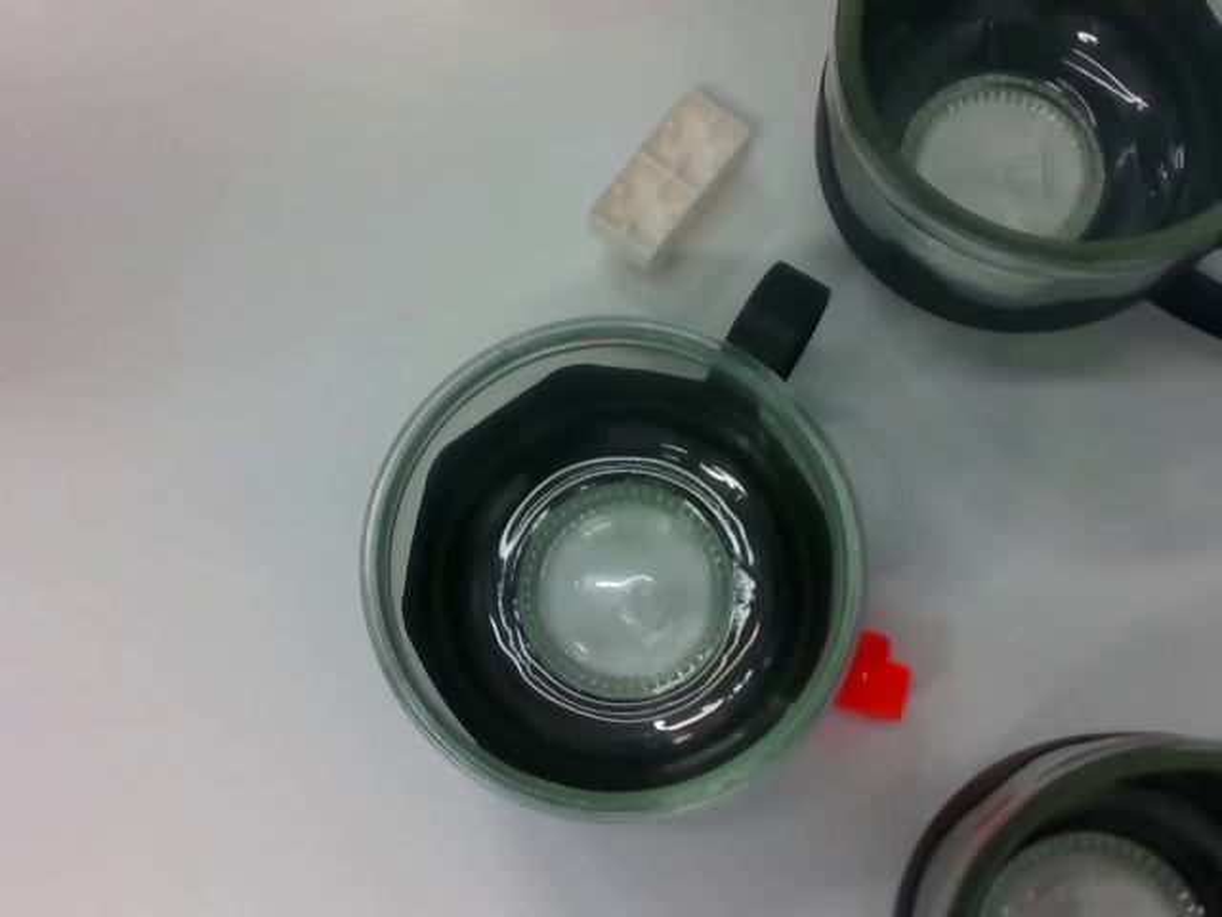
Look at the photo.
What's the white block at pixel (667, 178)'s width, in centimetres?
1.8 centimetres

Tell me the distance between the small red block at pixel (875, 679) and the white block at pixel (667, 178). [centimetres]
10.4 centimetres

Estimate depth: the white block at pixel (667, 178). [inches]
9.0 inches

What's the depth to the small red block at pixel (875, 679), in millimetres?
206 millimetres

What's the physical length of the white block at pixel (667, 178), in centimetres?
3.6 centimetres

